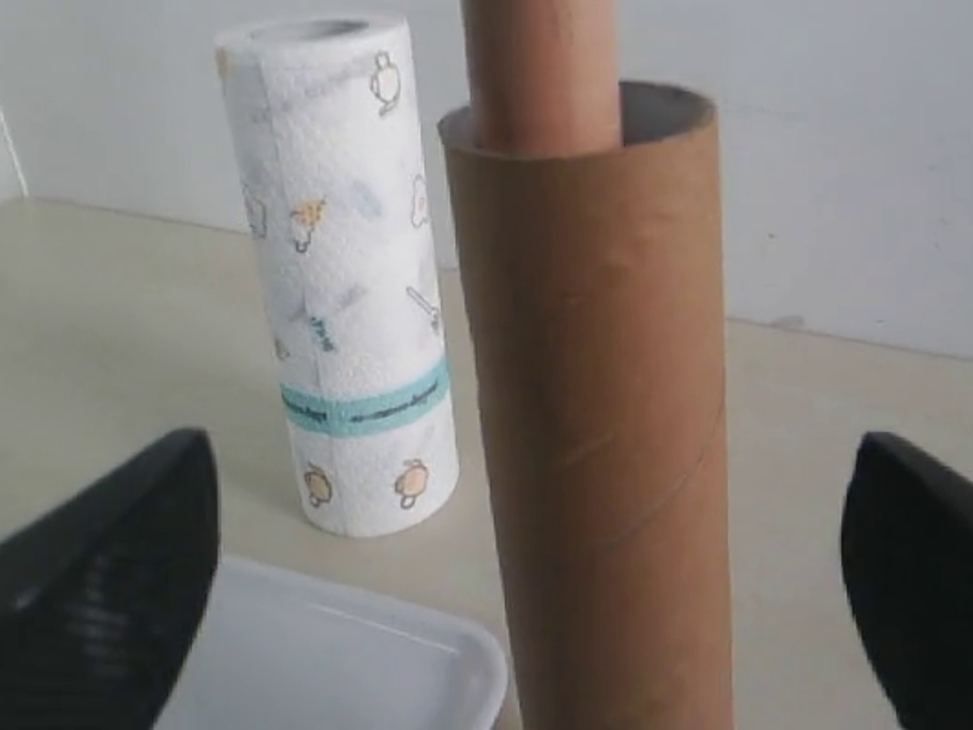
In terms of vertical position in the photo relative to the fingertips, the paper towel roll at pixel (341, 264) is further up.
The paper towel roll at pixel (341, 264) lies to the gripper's left.
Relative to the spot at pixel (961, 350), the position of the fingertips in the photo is lower.
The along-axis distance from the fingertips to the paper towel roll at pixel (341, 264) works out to 26.5 cm.
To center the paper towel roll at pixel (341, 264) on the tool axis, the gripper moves 8.4 cm to the left and 7.0 cm down.
